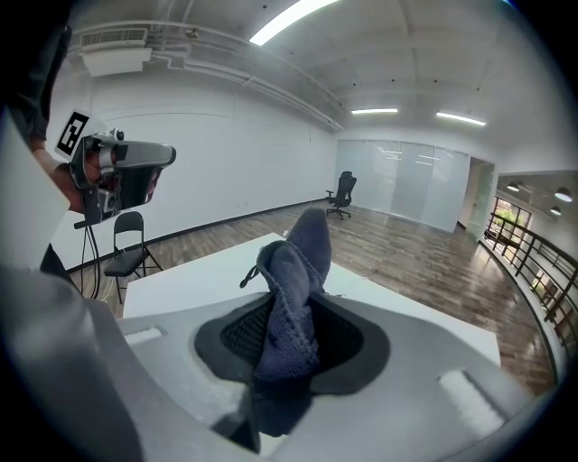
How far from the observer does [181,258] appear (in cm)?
152.1

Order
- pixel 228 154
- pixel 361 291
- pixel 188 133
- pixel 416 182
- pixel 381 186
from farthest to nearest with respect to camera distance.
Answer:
1. pixel 381 186
2. pixel 416 182
3. pixel 228 154
4. pixel 188 133
5. pixel 361 291

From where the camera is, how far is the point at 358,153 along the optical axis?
12.616 ft

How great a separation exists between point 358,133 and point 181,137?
4679mm

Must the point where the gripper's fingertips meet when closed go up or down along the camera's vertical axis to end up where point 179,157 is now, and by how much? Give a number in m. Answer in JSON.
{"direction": "up", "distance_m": 1.216}

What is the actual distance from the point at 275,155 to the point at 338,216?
2.094 m

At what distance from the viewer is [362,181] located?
4.001 metres

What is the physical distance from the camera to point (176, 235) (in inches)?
80.37

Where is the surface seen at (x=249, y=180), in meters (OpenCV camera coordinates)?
(-0.917, -1.019, 2.745)

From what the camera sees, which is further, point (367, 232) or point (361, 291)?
point (367, 232)

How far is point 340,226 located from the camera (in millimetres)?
2645

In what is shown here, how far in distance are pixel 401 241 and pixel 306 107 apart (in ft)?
11.480

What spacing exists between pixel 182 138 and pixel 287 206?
2.806 metres

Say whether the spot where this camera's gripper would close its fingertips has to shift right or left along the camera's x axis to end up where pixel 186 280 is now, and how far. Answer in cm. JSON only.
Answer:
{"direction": "left", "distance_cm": 29.9}

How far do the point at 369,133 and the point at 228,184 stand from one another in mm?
4262

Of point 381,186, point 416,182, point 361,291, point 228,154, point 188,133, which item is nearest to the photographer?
point 361,291

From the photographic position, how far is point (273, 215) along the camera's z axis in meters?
3.162

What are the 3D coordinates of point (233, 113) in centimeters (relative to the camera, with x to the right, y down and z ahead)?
(-113.4, -219.1, 203.2)

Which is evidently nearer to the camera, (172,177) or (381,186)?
(172,177)

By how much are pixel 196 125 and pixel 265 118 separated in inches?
57.78

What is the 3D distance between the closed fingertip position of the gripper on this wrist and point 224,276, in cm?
32.6

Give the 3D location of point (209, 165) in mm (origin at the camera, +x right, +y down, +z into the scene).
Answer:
(-1496, -1126, 2121)

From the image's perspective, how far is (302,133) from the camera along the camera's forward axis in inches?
129.03

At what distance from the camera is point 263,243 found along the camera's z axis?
54.8 cm

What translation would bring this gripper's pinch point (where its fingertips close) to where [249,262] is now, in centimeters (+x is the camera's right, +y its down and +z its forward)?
(-13.4, 5.9, 32.1)

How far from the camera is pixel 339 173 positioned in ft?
14.711

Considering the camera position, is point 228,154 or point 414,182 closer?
point 228,154
